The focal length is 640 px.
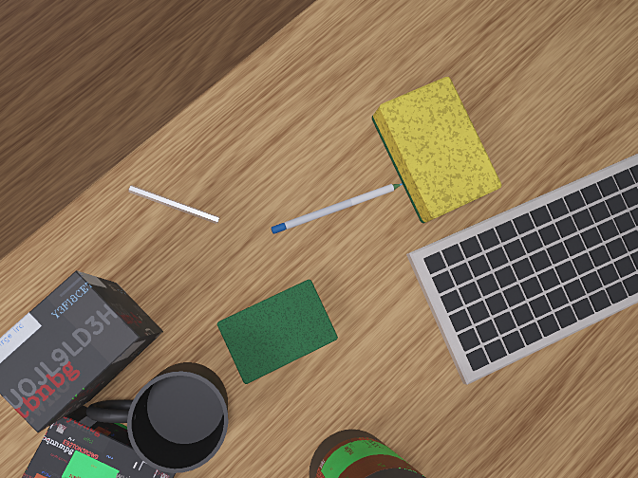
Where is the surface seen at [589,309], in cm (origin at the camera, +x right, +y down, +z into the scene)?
(25.2, 6.6, 60.2)

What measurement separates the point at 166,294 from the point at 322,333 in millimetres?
142

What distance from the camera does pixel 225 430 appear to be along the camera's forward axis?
46.8 cm

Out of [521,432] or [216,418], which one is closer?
[216,418]

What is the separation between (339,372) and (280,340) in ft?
0.231

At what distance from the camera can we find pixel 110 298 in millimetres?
441

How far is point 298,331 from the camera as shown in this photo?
54.8cm

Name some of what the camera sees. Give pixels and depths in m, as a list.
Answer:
- pen [334,208]: 0.590 m
- box [66,348]: 0.402 m
- sponge [435,149]: 0.580 m

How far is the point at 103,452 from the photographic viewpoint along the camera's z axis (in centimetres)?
48.7

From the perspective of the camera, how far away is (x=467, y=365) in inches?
22.94

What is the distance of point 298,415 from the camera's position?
57.0 centimetres

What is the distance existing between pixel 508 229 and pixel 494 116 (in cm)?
11.6

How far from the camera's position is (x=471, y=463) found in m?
0.587

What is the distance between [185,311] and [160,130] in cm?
16.6

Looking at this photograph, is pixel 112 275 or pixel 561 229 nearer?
pixel 112 275

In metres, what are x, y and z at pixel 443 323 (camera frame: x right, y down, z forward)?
(0.113, 0.077, 0.584)

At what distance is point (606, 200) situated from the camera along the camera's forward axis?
2.032ft
